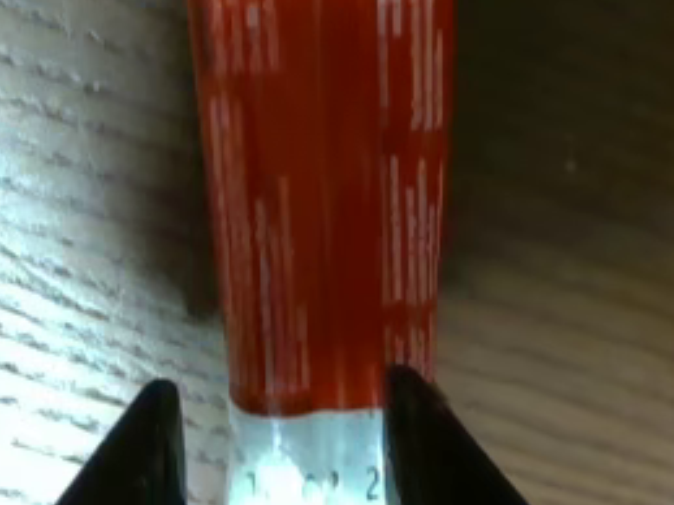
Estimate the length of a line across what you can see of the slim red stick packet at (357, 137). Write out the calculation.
True span ≈ 2.7 cm
Edges: (203, 143), (445, 135)
Span in pixels = √((445 - 203)² + (143 - 135)²) = 242 px
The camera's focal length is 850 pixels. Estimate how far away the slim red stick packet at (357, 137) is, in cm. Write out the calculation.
Depth = focal length × true span / span in pixels = 850 × 2.7 / 242 = 9.5 cm
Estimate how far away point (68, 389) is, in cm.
11.2
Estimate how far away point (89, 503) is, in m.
0.067
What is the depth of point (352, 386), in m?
0.099
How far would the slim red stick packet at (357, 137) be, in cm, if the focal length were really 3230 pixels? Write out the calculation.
Depth = focal length × true span / span in pixels = 3230 × 2.7 / 242 = 36.0 cm
